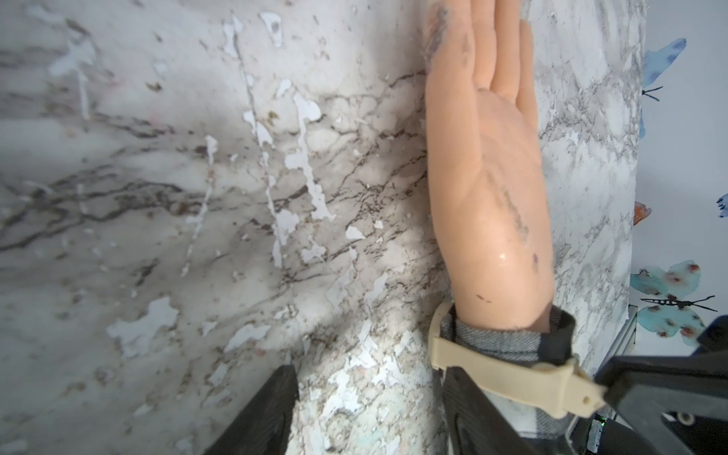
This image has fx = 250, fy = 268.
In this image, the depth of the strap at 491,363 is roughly 111 millimetres.
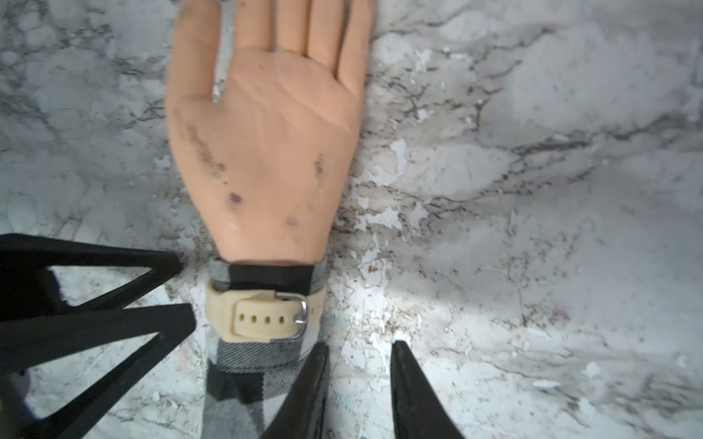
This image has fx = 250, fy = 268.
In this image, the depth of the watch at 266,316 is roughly 108 millimetres.
